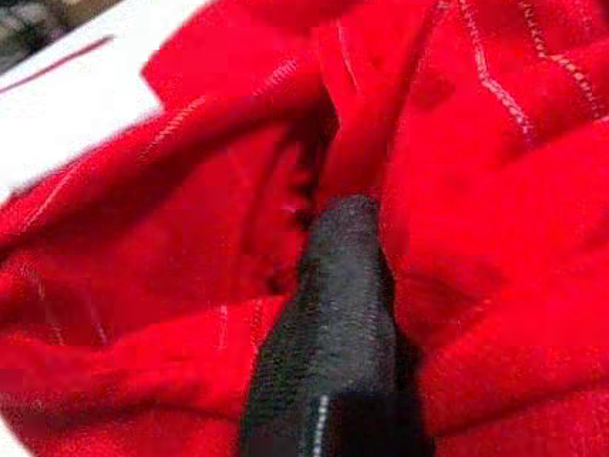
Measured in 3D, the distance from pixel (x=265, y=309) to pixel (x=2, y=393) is 3.8 centimetres.
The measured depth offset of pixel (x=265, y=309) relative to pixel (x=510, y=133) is 3.6 centimetres.
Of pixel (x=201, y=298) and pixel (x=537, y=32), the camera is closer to pixel (x=537, y=32).
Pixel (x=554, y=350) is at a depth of 5.0 centimetres.
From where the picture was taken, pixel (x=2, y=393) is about 8.7 centimetres away.
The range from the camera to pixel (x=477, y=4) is 7.1 centimetres.
